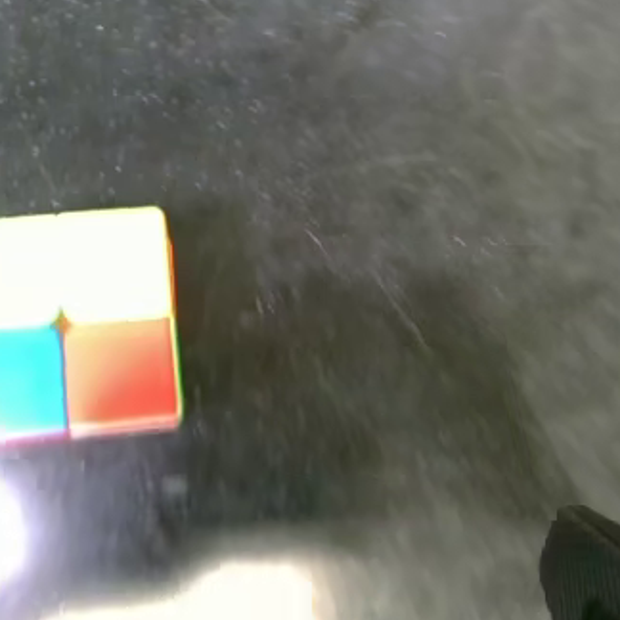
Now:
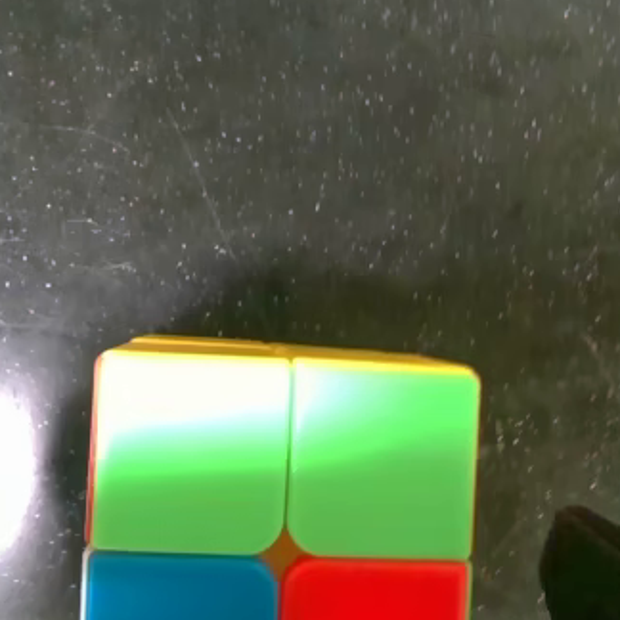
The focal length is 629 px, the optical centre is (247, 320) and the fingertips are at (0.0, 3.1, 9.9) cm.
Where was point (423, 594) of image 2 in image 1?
[145, 336]
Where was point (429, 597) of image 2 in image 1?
[148, 340]
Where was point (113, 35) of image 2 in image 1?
out of view
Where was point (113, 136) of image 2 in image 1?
out of view
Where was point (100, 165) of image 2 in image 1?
out of view
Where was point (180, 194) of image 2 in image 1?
[27, 169]
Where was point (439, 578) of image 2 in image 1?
[153, 327]
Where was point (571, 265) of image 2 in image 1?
[292, 188]
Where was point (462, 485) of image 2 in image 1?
[158, 275]
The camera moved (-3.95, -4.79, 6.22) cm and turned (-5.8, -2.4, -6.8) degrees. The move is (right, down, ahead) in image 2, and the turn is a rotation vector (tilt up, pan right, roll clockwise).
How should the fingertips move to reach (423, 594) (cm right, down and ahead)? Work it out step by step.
Match in image 1: (145, 336)
Lens distortion: small
With the camera's turn undone = (145, 336) rotated by (5.8, 2.4, 6.8) degrees = (174, 262)
Disparity in y = 262 - 594 = -332 px
Pixels from centre = 262 - 320 = -58 px
Depth = (focal length × move down - pixels from centre × move ahead) / disparity = (629 × (-4.79) - (-58) × 6.22) / (-332) = (-3012.91 - (-360.76)) / (-332) = -2652.15 / (-332) = 8.0 cm
Right of the camera = (x - centre x) × depth / focal length = (423 - 247) × 8.0 / 629 = 2.2 cm
Down from the camera = (y - centre y) × depth / focal length = (594 - 320) × 8.0 / 629 = 3.5 cm
Offset = (right, down, depth) - fingertips = (2.2, 3.5, 8.0) - (0.0, 3.1, 9.9) = (2.2, 0.4, -1.9) cm
If I closed now, would that point be between the fingertips? maybe
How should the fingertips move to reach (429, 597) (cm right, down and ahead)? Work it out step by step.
Match in image 1: (148, 340)
Lens distortion: small
With the camera's turn undone = (148, 340) rotated by (5.8, 2.4, 6.8) degrees = (177, 266)
Disparity in y = 266 - 597 = -331 px
Pixels from centre = 266 - 320 = -54 px
Depth = (focal length × move down - pixels from centre × move ahead) / disparity = (629 × (-4.79) - (-54) × 6.22) / (-331) = (-3012.91 - (-335.88)) / (-331) = -2677.03 / (-331) = 8.1 cm
Right of the camera = (x - centre x) × depth / focal length = (429 - 247) × 8.1 / 629 = 2.3 cm
Down from the camera = (y - centre y) × depth / focal length = (597 - 320) × 8.1 / 629 = 3.6 cm
Offset = (right, down, depth) - fingertips = (2.3, 3.6, 8.1) - (0.0, 3.1, 9.9) = (2.3, 0.5, -1.8) cm
If I closed now, would that point be between the fingertips? maybe
